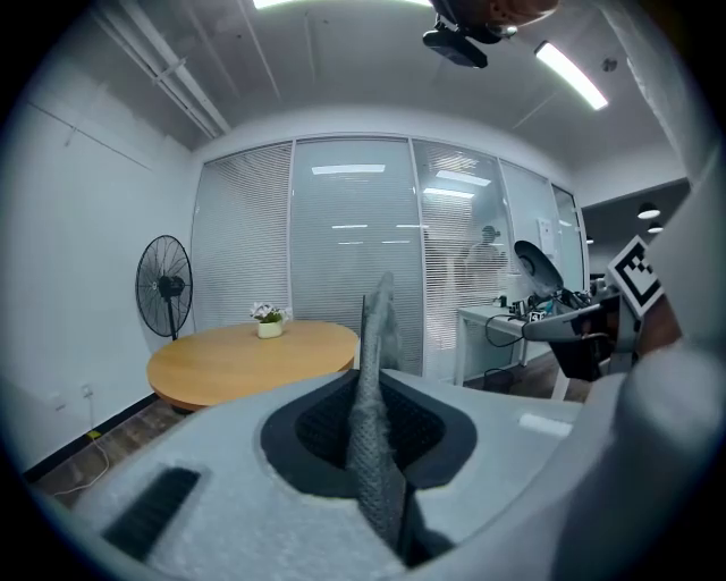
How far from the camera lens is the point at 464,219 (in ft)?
4.589

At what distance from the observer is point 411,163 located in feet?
4.423

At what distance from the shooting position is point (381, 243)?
1.347 metres

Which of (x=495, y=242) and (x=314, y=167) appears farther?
(x=495, y=242)

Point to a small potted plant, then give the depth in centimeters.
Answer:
[269,322], 80.9 centimeters

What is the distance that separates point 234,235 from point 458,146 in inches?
93.55

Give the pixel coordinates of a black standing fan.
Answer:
[163,285]

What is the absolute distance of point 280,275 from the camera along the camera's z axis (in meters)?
1.292

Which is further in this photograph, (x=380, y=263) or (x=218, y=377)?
(x=380, y=263)

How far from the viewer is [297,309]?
131.4 cm

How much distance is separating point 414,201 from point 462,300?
971 mm

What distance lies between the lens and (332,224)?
1.314m

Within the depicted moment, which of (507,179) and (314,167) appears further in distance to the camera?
(507,179)

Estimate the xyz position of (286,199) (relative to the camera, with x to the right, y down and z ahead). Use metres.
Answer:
(-0.645, -0.730, 1.278)

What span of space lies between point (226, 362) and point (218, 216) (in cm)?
145.1

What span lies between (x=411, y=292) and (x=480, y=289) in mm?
706

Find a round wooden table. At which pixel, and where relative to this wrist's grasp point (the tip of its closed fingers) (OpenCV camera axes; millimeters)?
(255, 356), offset (-420, 220, 456)

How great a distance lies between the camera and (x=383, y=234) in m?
1.346

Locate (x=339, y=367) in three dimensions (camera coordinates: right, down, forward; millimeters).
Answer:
(-76, 264, 521)

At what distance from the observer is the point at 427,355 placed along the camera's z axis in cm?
140.6
